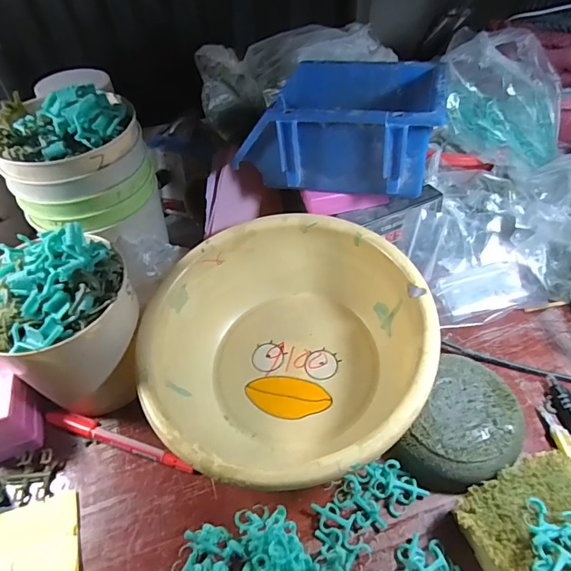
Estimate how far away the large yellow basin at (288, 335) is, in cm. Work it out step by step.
Edge pixels: (135, 351), (439, 351)
Actual size across the view: about 25.1 cm
Size in pixels = 439 - 135 = 304 px
Focal length: about 450 px
Distance from the camera = focal length * actual size / size in pixels = 450 * 25.1 / 304 = 37.2 cm
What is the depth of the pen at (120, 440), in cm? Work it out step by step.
Edge pixels: (45, 416), (190, 466)
Actual size across the view: about 12.7 cm
Size in pixels = sqrt((190 - 45)^2 + (466 - 416)^2) = 153 px
Distance from the camera = focal length * actual size / size in pixels = 450 * 12.7 / 153 = 37.4 cm
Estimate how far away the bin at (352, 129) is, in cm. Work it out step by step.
Edge pixels: (234, 155), (426, 169)
Actual size across the view: about 17.5 cm
Size in pixels = sqrt((426 - 234)^2 + (169 - 155)^2) = 193 px
Distance from the camera = focal length * actual size / size in pixels = 450 * 17.5 / 193 = 40.8 cm
